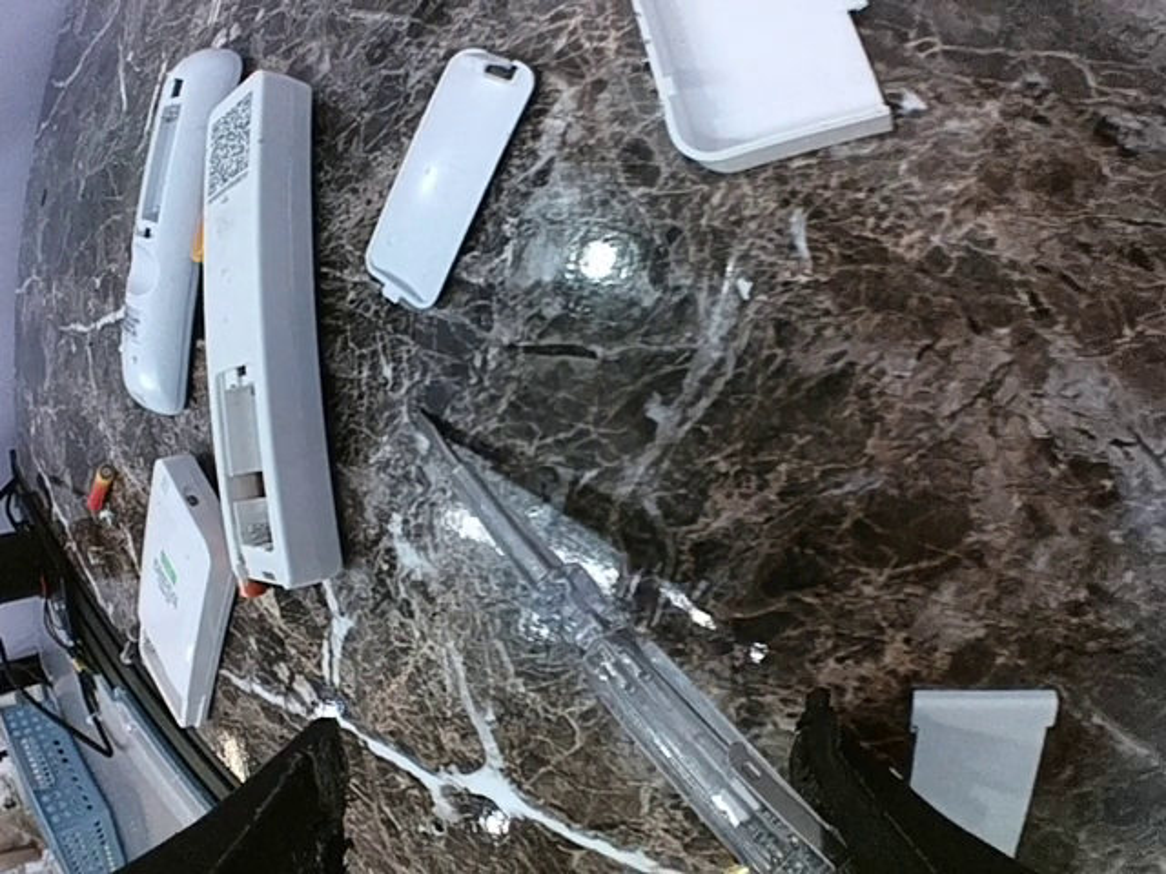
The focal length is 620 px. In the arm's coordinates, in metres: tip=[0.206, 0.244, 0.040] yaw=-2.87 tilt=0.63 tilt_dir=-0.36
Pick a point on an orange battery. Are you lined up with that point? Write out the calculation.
Orange battery: pixel (99, 492)
Where the gripper would land if lowered straight down: (646, 680)
Error right in the picture ≈ -0.322 m
Error up in the picture ≈ 0.007 m
Picture right, in the arm's axes = (cos(yaw), sin(yaw)) = (cos(-2.87), sin(-2.87)) = (-0.963, -0.268)
Picture up, in the arm's axes = (-sin(yaw), cos(yaw)) = (0.268, -0.963)
Move = error right · picture right + error up · picture up = -0.322 · (-0.963, -0.268) + 0.007 · (0.268, -0.963) = (0.312, 0.080) m
Target = tip + move = (0.206, 0.244) + (0.312, 0.080) = (0.518, 0.324) m
Distance to move = √(0.312² + 0.080²) = 0.322 m
Lined up (within 0.02 m)? 0.322 ≥ 0.02, so no
